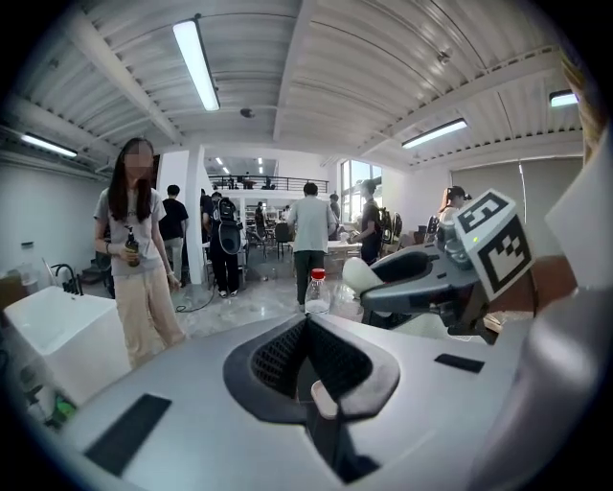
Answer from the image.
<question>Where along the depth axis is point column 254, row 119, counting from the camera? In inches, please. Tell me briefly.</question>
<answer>Relative to the camera, point column 254, row 119 sits at a depth of 77.8 in.</answer>
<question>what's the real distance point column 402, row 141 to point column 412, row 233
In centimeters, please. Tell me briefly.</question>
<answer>distance from point column 402, row 141 to point column 412, row 233 is roughly 240.1 cm</answer>
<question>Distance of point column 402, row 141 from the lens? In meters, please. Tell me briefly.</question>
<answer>Point column 402, row 141 appears at a camera distance of 2.328 m.</answer>
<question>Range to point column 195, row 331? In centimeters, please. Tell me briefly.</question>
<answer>From the viewpoint of this photo, point column 195, row 331 is 123.6 cm away.</answer>
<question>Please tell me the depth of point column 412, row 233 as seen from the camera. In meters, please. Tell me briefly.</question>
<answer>The estimated depth of point column 412, row 233 from the camera is 3.527 m.</answer>
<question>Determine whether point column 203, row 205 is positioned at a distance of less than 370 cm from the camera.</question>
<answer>yes</answer>
